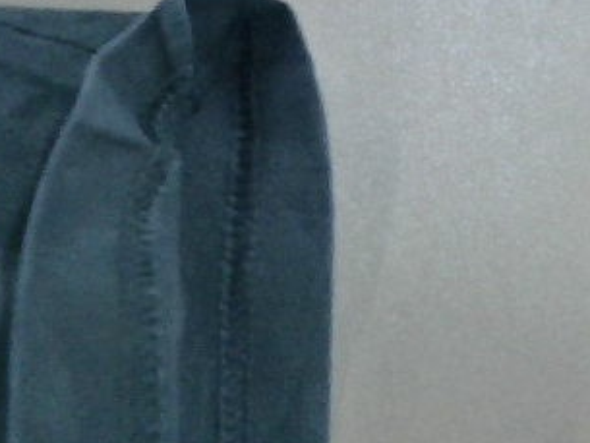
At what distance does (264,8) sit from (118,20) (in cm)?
2.9

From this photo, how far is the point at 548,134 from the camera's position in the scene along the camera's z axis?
19.3 centimetres

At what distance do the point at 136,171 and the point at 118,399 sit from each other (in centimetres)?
4.2

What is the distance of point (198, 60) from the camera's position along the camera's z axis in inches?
6.90

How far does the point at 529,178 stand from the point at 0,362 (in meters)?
0.111

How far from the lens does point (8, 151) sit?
0.164 meters

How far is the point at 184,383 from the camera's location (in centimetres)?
16.7

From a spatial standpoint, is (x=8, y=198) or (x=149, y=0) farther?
(x=149, y=0)

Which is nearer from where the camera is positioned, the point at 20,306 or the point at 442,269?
the point at 20,306

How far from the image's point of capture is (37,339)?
161 millimetres

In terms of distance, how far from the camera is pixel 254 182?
17.5 cm

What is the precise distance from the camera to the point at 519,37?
19.7 cm

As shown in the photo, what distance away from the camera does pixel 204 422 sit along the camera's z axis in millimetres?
166

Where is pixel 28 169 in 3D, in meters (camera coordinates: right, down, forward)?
(-0.049, -0.010, 0.164)

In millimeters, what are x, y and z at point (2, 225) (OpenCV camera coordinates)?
(-52, 1, 161)

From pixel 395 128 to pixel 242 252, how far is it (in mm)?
43

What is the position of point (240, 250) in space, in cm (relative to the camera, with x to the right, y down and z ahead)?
(-1.0, 0.6, 17.3)

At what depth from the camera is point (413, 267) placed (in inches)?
7.18

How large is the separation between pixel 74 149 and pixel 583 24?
0.381 ft

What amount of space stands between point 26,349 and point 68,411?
0.044 feet
